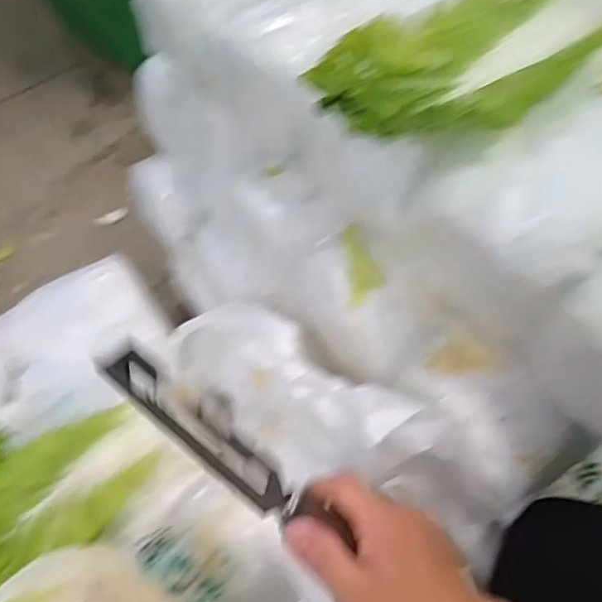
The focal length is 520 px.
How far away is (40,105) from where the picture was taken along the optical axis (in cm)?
138.2

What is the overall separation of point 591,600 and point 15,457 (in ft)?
2.368

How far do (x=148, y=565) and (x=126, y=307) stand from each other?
473 millimetres

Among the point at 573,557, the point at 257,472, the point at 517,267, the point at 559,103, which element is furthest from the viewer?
the point at 573,557

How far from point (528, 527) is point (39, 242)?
1.102 m

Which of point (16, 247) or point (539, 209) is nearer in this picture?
point (539, 209)

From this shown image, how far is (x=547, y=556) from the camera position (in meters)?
0.491

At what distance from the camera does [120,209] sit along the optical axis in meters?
1.161

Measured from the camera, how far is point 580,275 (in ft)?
1.178

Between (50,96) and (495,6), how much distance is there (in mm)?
1243

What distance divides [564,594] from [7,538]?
0.650m

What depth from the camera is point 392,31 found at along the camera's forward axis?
0.430 metres

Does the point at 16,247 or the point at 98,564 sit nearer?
the point at 98,564

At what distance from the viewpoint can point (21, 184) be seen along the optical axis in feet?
4.135

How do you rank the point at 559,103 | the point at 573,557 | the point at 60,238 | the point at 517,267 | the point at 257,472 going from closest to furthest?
the point at 257,472
the point at 517,267
the point at 559,103
the point at 573,557
the point at 60,238

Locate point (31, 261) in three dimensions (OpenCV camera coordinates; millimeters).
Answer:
(-569, -83, 1169)

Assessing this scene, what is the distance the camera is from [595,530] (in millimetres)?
478

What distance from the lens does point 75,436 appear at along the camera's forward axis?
0.774 m

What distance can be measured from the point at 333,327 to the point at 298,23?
0.313m

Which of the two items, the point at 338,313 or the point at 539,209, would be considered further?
the point at 338,313

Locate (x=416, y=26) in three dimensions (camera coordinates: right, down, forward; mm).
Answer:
(98, -230, 439)

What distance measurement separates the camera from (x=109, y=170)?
1224 millimetres

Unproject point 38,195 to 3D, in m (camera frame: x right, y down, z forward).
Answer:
(-0.582, -0.234, 1.234)
